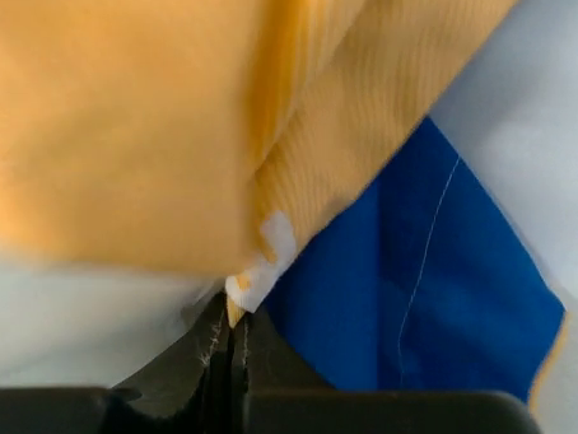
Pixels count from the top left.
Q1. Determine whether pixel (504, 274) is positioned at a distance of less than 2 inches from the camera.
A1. No

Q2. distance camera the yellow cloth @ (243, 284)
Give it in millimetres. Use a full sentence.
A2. The yellow cloth @ (243, 284) sits 127 millimetres from the camera.

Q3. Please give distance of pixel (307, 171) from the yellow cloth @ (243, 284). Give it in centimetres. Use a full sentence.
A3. Between pixel (307, 171) and the yellow cloth @ (243, 284), the distance is 3.4 centimetres.

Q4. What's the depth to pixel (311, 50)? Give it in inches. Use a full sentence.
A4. Relative to the camera, pixel (311, 50) sits at a depth of 4.5 inches.

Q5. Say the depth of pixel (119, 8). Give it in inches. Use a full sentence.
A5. Looking through the camera, pixel (119, 8) is about 4.4 inches away.

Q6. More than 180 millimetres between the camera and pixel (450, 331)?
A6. No

